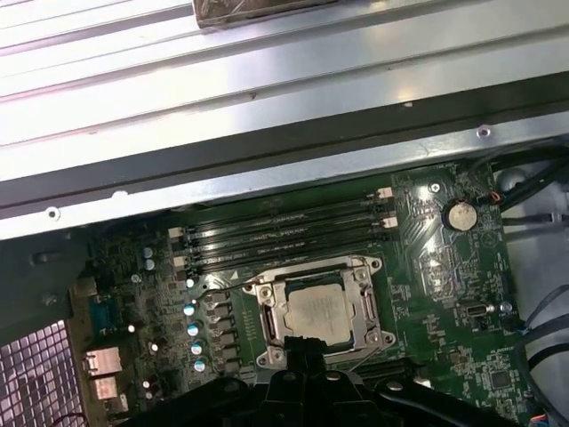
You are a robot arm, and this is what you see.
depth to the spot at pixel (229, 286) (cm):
26.4
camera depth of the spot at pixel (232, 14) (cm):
27.8
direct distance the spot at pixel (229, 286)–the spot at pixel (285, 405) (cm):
17.3
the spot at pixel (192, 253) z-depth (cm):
25.4
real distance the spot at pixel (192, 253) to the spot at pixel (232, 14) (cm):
19.0
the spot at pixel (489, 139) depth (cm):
10.9
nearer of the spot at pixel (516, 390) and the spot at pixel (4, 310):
spot at pixel (4, 310)
